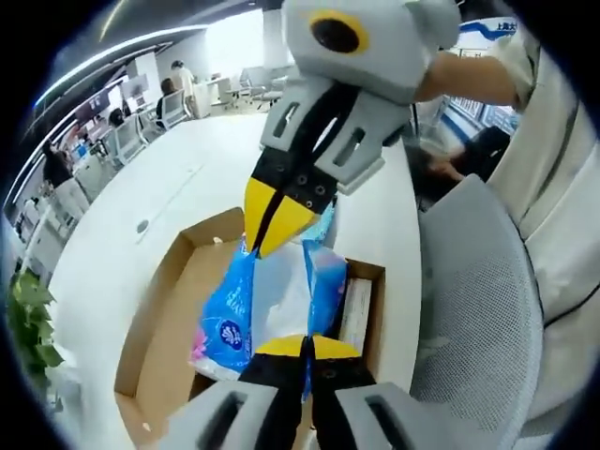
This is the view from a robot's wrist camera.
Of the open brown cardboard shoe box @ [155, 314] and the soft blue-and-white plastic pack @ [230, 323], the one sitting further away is the open brown cardboard shoe box.
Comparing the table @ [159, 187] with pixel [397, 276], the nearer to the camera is pixel [397, 276].
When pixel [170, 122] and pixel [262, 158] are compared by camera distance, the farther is pixel [170, 122].
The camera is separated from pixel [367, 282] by 0.216 meters.
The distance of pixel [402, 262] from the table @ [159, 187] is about 0.632 meters.
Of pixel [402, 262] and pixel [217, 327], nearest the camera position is pixel [217, 327].
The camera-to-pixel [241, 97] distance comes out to 3.001 meters.
